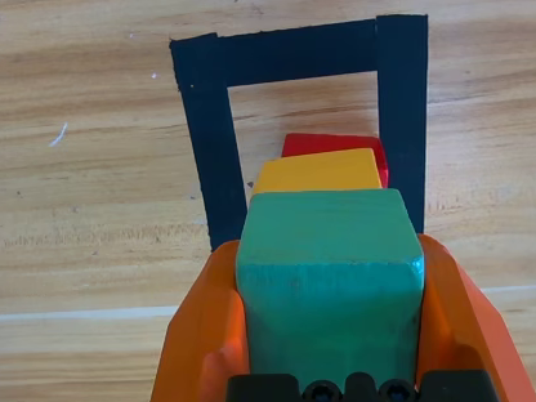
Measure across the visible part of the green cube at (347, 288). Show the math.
Physical span ≈ 4.0 cm
Edge pixels: (240, 293), (423, 286)
Span in the image = √((423 − 240)² + (293 − 286)²) = 183 px
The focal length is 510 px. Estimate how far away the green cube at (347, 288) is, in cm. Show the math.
Depth = focal length × physical span ÷ span in the image = 510 × 4.0 ÷ 183 = 11.1 cm
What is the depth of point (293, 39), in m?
0.201
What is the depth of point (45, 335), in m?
0.279
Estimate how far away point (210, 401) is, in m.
0.091
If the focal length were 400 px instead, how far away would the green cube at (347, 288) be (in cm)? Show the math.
Depth = focal length × physical span ÷ span in the image = 400 × 4.0 ÷ 183 = 8.7 cm
